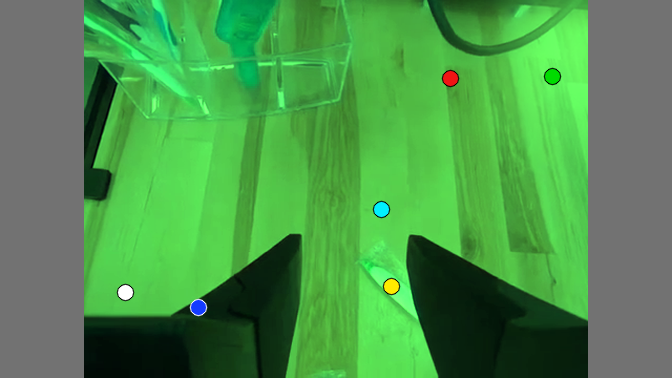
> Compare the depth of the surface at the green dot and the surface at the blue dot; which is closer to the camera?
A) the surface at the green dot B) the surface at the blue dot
B) the surface at the blue dot
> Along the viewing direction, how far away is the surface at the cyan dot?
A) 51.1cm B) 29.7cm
B) 29.7cm
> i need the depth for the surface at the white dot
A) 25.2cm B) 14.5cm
A) 25.2cm
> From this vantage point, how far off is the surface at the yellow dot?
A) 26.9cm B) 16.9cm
A) 26.9cm
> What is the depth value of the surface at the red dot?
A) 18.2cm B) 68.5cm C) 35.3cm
C) 35.3cm
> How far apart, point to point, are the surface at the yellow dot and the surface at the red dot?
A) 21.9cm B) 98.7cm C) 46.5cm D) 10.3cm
A) 21.9cm
